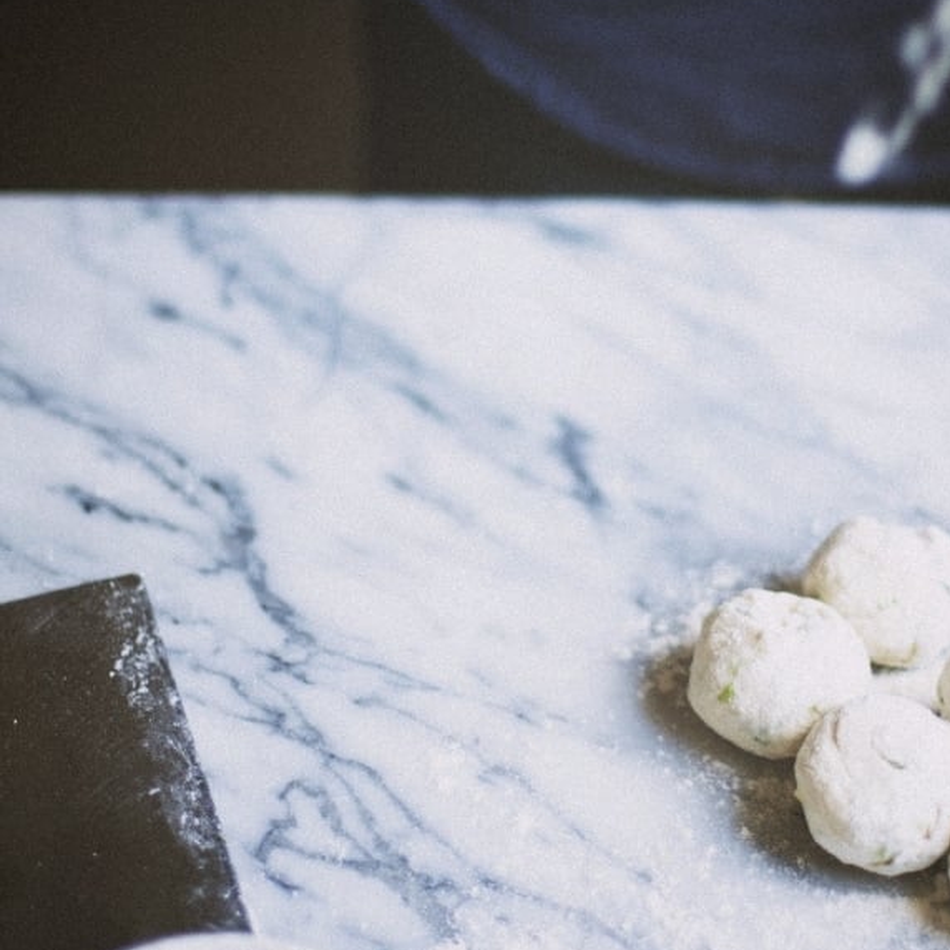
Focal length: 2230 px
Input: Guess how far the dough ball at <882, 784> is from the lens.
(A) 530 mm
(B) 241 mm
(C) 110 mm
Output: A
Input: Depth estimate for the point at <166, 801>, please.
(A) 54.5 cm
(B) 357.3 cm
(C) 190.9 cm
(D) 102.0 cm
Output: A
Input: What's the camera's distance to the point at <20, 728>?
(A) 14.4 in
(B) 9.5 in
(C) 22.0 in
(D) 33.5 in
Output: C
